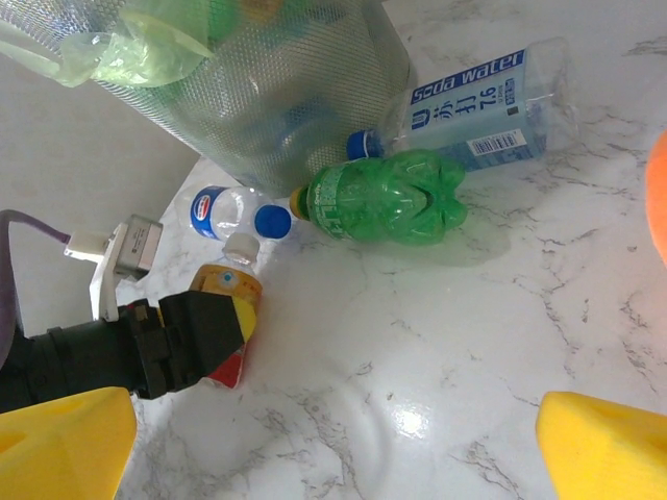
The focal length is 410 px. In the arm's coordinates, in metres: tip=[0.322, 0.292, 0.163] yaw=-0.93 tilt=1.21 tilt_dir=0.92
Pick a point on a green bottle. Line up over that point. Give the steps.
Green bottle: pixel (392, 197)
Spot straight below the gripper: (524, 499)
Error right in the picture ≈ -0.018 m
Error up in the picture ≈ 0.153 m
Picture right, in the arm's axes = (cos(yaw), sin(yaw)) = (cos(-0.93), sin(-0.93)) = (0.598, -0.802)
Picture up, in the arm's axes = (-sin(yaw), cos(yaw)) = (0.802, 0.598)
Move = error right * picture right + error up * picture up = -0.018 * (0.598, -0.802) + 0.153 * (0.802, 0.598) = (0.112, 0.106) m
New position = tip + move = (0.322, 0.292) + (0.112, 0.106) = (0.434, 0.398) m
Distance to move = sqrt(0.112^2 + 0.106^2) = 0.154 m
Lined up to begin with (within 0.02 m)? 0.154 >= 0.02, so no
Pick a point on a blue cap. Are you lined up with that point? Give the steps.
Blue cap: pixel (273, 222)
Spot straight below the gripper: (524, 499)
Error right in the picture ≈ -0.145 m
Error up in the picture ≈ 0.220 m
Picture right, in the arm's axes = (cos(yaw), sin(yaw)) = (cos(-0.93), sin(-0.93)) = (0.598, -0.802)
Picture up, in the arm's axes = (-sin(yaw), cos(yaw)) = (0.802, 0.598)
Move = error right * picture right + error up * picture up = -0.145 * (0.598, -0.802) + 0.220 * (0.802, 0.598) = (0.090, 0.248) m
New position = tip + move = (0.322, 0.292) + (0.090, 0.248) = (0.412, 0.540) m
Distance to move = sqrt(0.090^2 + 0.248^2) = 0.264 m
Lined up (within 0.02 m)? 0.264 >= 0.02, so no
